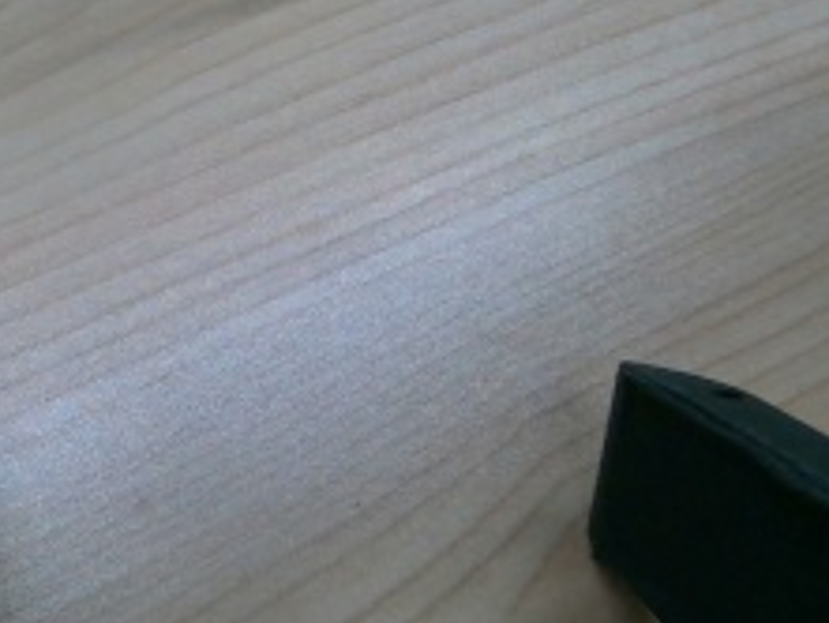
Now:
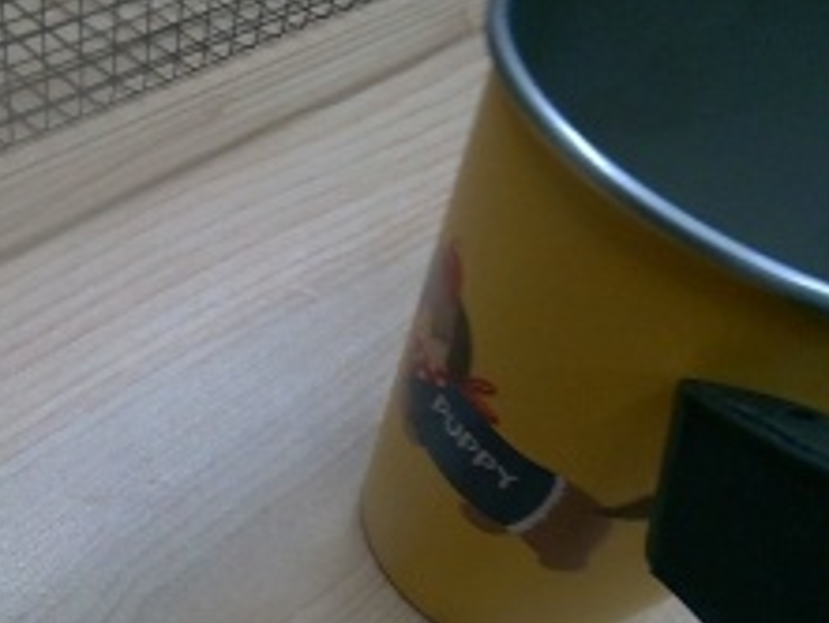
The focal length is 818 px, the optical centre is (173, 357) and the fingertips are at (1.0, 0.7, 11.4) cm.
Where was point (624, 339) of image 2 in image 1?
out of view
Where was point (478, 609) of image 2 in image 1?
out of view
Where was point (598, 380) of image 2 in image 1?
out of view
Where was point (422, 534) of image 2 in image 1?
out of view
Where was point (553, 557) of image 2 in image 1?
out of view
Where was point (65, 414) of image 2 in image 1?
[446, 206]
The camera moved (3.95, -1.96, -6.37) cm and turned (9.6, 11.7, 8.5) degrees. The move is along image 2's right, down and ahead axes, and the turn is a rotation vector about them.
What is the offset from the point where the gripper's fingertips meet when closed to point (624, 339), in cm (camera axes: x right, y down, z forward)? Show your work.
Same point in image 1: out of view, so can't triangulate
Depth by eye: about 9.4 cm
Right of the camera = (x - centre x) * depth / focal length = (624 - 173) * 9.4 / 818 = 5.2 cm
Down from the camera = (y - centre y) * depth / focal length = (339 - 357) * 9.4 / 818 = -0.2 cm
Offset = (right, down, depth) - fingertips = (5.2, -0.2, 9.4) - (1.0, 0.7, 11.4) = (4.2, -0.9, -2.0) cm
Between the fingers? maybe
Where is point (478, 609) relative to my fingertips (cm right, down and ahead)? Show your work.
Same point in image 1: out of view, so can't triangulate
Depth by eye: about 15.5 cm
Right of the camera = (x - centre x) * depth / focal length = (478 - 173) * 15.5 / 818 = 5.8 cm
Down from the camera = (y - centre y) * depth / focal length = (609 - 357) * 15.5 / 818 = 4.8 cm
Offset = (right, down, depth) - fingertips = (5.8, 4.8, 15.5) - (1.0, 0.7, 11.4) = (4.8, 4.1, 4.1) cm
Between the fingers? no
